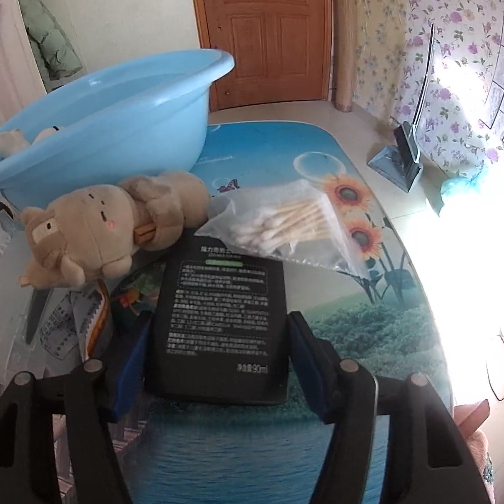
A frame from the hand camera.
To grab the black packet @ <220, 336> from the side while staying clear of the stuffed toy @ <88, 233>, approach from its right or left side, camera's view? right
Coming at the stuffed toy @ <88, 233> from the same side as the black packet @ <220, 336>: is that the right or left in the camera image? right
